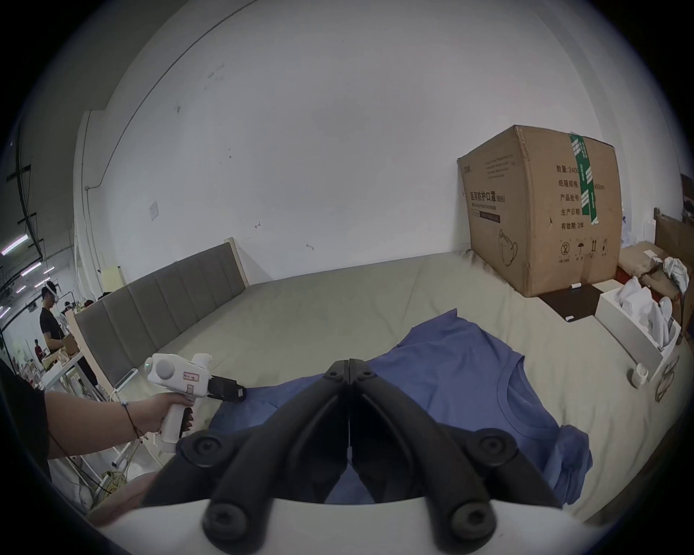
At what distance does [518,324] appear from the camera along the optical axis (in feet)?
1.24

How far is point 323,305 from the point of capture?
771 millimetres

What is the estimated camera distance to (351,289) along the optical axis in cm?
86.2

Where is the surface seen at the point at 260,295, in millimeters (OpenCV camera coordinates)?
(-503, 100, 1120)

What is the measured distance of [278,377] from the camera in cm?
43.7

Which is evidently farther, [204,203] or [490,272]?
[204,203]

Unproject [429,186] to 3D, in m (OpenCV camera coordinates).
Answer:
(0.434, -0.480, 0.954)

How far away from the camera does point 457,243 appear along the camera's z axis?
1022mm

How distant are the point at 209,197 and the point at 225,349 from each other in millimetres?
1256

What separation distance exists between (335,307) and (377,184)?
69.7 cm

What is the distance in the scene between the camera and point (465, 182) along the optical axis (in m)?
0.86

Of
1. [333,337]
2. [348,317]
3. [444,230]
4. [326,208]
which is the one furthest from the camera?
[326,208]

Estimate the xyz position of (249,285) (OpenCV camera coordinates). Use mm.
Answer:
(-726, 56, 1425)

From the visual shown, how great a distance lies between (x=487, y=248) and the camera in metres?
0.76

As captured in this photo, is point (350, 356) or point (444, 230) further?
point (444, 230)

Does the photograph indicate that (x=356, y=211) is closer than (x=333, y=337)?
No

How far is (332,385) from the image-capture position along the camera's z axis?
8.3 cm

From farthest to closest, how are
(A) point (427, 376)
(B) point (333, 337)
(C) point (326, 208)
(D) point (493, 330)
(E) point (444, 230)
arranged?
1. (C) point (326, 208)
2. (E) point (444, 230)
3. (B) point (333, 337)
4. (D) point (493, 330)
5. (A) point (427, 376)

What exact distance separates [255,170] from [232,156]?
0.790 feet

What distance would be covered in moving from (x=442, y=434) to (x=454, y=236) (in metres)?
1.15

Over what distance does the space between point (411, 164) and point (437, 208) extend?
271mm

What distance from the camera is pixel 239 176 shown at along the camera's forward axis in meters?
1.15

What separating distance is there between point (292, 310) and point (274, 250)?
639mm
